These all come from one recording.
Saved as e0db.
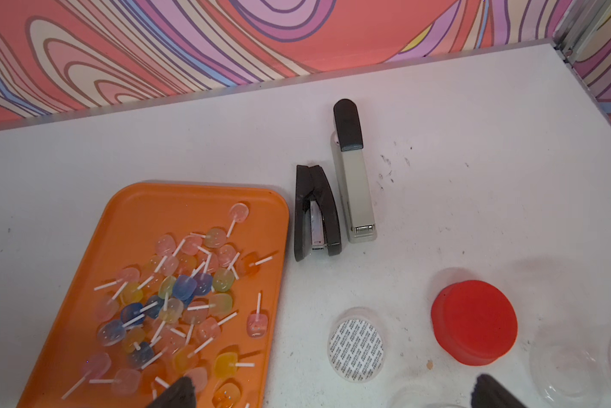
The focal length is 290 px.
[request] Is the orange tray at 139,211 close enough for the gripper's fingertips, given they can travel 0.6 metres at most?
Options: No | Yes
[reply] Yes
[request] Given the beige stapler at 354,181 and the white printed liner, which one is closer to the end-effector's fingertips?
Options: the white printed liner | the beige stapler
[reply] the white printed liner
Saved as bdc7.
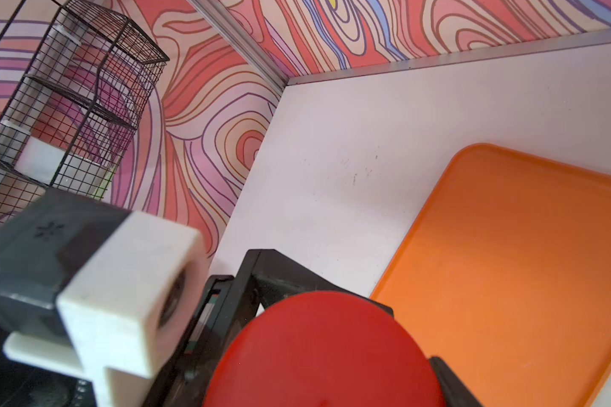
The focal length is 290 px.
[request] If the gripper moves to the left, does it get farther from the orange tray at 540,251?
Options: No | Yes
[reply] Yes
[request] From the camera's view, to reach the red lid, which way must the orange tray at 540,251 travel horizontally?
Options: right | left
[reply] left
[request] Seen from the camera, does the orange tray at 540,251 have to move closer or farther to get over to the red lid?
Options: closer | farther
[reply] closer
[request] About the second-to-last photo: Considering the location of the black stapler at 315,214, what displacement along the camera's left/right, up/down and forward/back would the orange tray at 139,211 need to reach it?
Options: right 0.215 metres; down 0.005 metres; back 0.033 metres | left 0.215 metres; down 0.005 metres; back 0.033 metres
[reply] right 0.215 metres; down 0.005 metres; back 0.033 metres
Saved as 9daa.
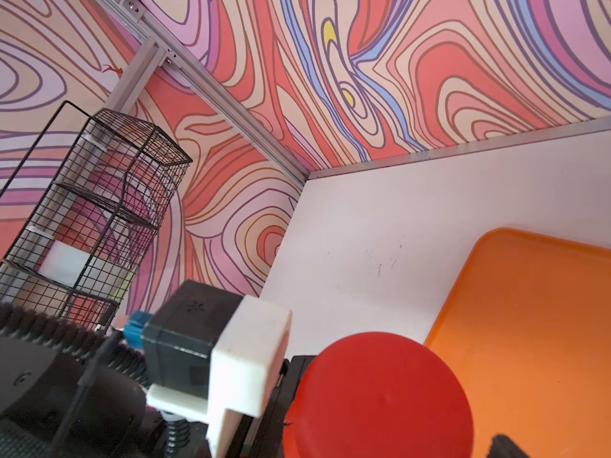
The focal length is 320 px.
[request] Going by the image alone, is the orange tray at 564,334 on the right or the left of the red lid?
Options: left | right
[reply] right
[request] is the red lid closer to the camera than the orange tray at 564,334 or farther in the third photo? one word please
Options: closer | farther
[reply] closer
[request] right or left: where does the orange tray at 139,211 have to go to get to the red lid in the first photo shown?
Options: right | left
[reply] right
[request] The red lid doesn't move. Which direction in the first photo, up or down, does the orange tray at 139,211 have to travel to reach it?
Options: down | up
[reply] down
